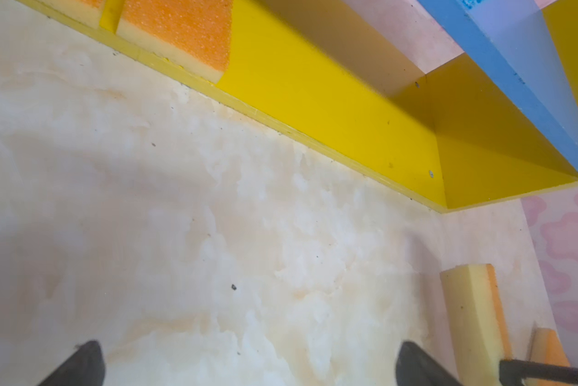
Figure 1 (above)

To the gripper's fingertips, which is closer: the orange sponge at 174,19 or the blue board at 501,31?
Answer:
The orange sponge
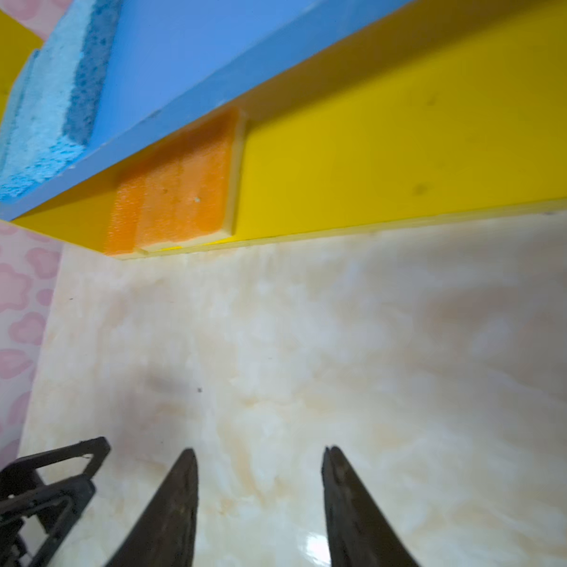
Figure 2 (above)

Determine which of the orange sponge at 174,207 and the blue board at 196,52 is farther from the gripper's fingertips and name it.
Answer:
The orange sponge
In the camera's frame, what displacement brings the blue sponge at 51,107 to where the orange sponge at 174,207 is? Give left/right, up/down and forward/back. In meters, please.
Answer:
Right by 0.039 m; down by 0.027 m; forward by 0.128 m
